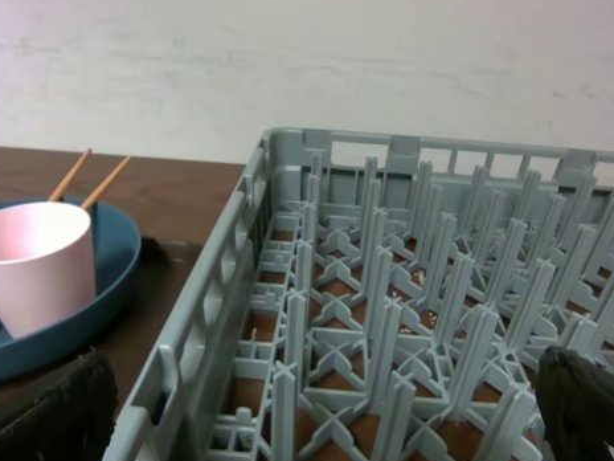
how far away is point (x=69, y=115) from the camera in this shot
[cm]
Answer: ~60.4 cm.
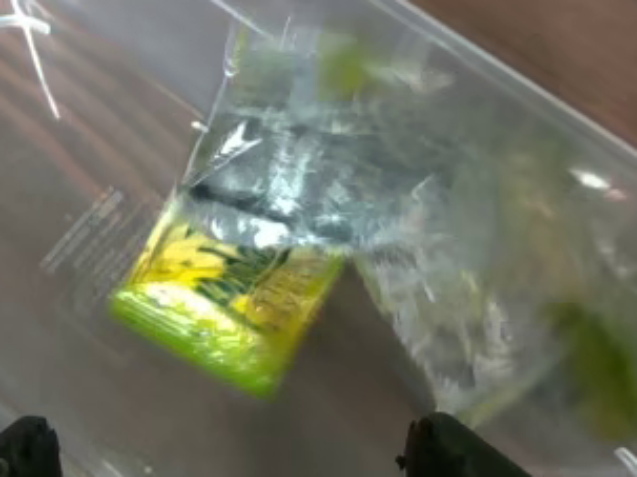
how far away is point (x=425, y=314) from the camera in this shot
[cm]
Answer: ~21.6 cm.
